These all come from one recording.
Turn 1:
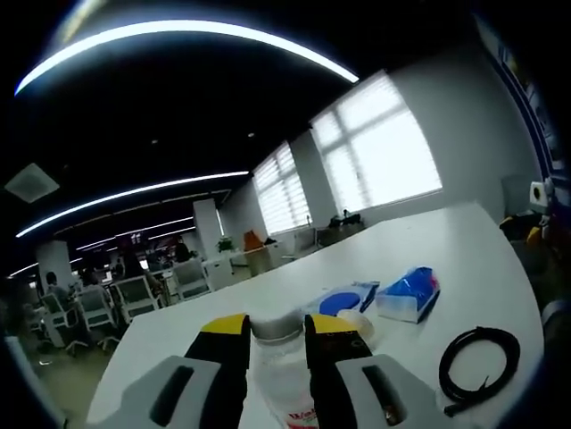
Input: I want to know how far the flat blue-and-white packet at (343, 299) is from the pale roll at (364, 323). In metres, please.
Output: 0.19 meters.
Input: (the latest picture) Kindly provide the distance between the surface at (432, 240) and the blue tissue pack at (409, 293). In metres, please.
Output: 0.58 meters.
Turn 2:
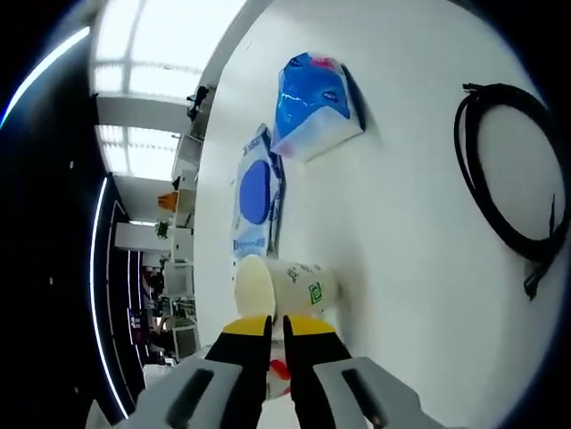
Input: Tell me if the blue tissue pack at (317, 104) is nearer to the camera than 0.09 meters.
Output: No.
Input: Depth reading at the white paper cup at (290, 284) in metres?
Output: 0.14 meters.
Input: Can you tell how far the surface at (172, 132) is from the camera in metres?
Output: 2.94 meters.
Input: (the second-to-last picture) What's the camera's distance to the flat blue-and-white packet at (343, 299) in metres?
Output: 0.43 meters.
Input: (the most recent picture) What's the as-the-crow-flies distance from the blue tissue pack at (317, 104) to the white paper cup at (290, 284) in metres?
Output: 0.16 meters.
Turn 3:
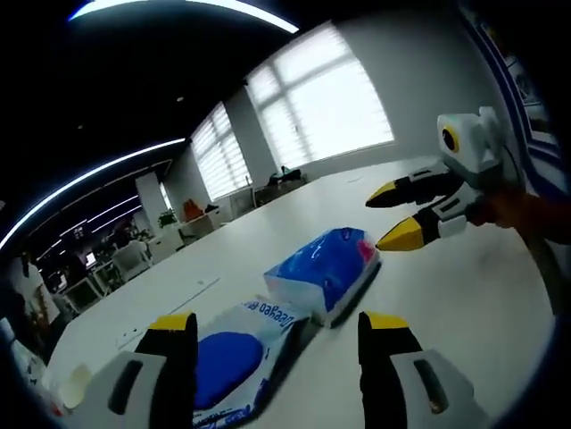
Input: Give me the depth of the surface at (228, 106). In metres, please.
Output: 3.17 meters.
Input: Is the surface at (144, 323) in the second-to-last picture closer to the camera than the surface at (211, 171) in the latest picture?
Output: Yes.
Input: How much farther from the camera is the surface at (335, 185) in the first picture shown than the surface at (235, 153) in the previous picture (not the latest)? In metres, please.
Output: 2.98 meters.
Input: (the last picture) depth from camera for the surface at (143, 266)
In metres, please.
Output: 2.09 meters.
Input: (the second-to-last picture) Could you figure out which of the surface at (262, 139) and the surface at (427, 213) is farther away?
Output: The surface at (262, 139).
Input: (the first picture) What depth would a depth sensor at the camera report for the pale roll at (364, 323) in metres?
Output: 0.24 meters.
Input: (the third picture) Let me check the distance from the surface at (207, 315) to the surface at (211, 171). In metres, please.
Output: 4.69 meters.
